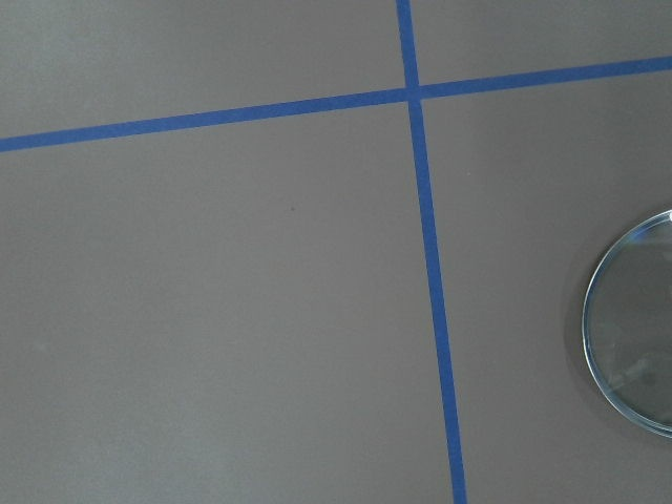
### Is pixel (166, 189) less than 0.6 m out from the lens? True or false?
true

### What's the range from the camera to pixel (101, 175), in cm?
37 cm

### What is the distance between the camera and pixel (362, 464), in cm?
37 cm

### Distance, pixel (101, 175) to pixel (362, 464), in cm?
30 cm

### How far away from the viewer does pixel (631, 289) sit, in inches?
14 in

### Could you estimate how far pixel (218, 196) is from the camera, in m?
0.37 m

